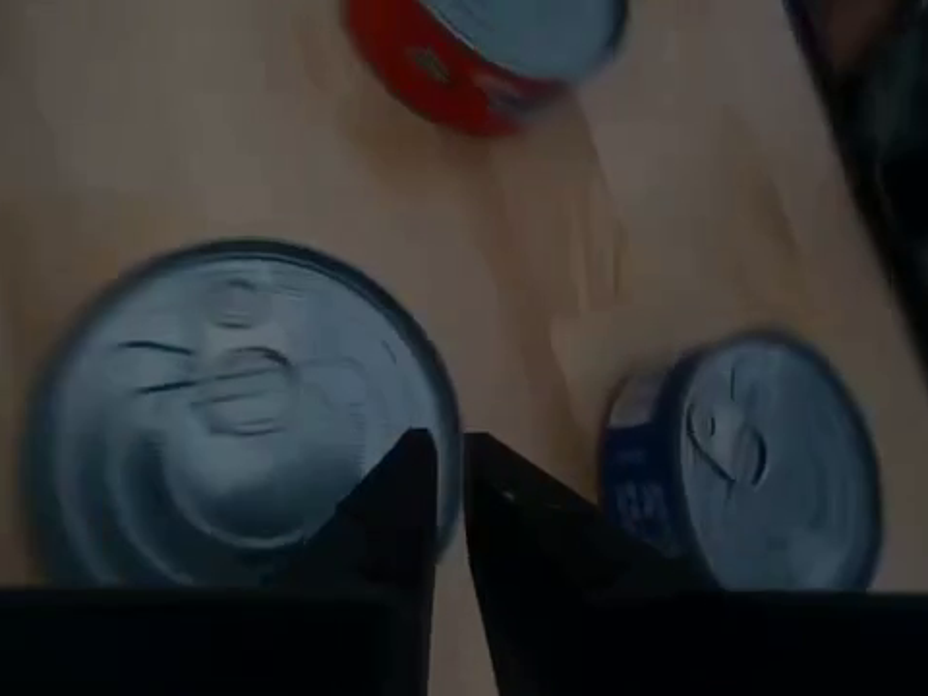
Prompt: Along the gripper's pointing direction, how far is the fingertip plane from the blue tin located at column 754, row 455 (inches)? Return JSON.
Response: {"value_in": 2.7}

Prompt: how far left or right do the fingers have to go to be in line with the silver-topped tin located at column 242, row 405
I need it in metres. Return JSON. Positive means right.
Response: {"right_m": -0.041}

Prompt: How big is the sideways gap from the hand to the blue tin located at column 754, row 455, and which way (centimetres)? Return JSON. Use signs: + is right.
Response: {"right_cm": 9.6}

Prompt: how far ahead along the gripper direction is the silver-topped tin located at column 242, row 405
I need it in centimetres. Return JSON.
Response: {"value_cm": 1.6}

